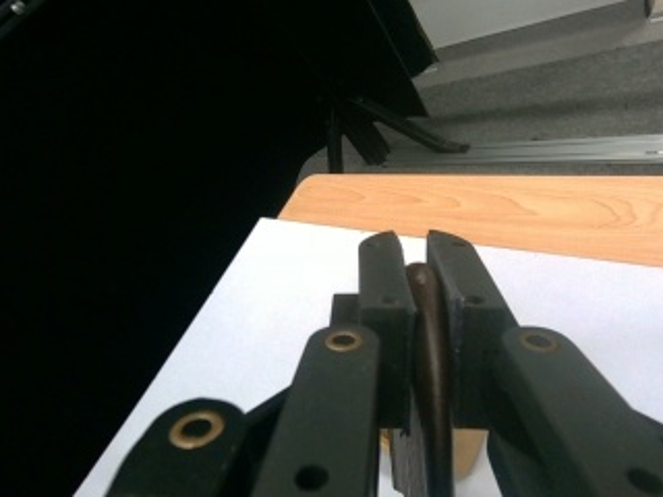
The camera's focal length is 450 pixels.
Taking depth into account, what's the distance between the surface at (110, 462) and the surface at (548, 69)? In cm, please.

161.2

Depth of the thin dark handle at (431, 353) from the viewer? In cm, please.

8.0

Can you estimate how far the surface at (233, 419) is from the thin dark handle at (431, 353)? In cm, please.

3.7

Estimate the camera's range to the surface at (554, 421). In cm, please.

5.3

